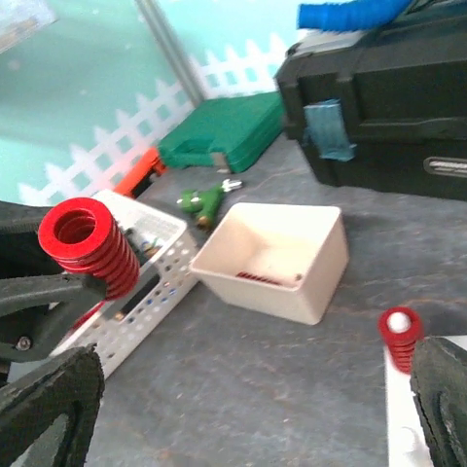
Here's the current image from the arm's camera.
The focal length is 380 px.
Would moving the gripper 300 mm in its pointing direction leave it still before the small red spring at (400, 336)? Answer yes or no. No.
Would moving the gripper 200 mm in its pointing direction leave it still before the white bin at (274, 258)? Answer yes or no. Yes.
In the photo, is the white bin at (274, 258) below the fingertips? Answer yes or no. No.
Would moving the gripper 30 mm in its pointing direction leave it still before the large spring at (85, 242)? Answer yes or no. Yes.
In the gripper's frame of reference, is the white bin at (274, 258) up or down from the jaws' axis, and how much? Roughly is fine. Down by 7 in.
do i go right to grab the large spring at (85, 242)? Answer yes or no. No.
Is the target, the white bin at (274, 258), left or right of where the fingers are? Right.
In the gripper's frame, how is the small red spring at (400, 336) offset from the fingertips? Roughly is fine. Right by 4 in, down by 4 in, forward by 5 in.
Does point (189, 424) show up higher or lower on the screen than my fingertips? Lower.
